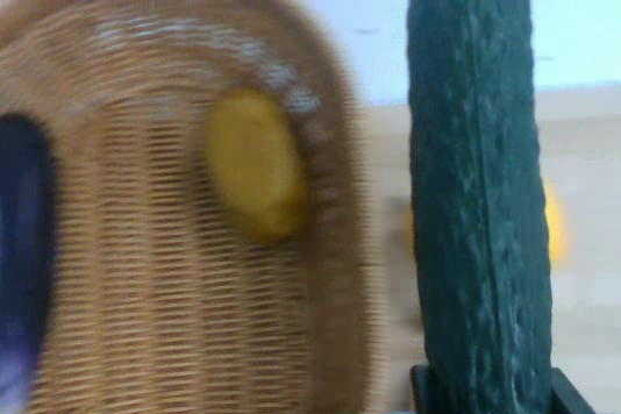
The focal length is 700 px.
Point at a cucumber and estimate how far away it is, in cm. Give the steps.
Location: (479, 244)
Endpoints: (415, 258), (548, 248)
Size in pixels = √((548 − 415)² + (258 − 248)²) = 133 px
True size ≈ 3.0 cm
Distance = focal length × true size ÷ size in pixels = 700 × 3.0 ÷ 133 = 15.8 cm
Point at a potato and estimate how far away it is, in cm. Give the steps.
Location: (255, 164)
Endpoints: (229, 91), (280, 240)
Size in pixels = √((280 − 229)² + (240 − 91)²) = 157 px
True size ≈ 8.9 cm
Distance = focal length × true size ÷ size in pixels = 700 × 8.9 ÷ 157 = 39.7 cm
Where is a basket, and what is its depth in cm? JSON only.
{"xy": [152, 349], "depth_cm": 41.6}
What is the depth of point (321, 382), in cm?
40.2
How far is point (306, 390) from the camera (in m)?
0.404
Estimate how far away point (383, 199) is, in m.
0.432
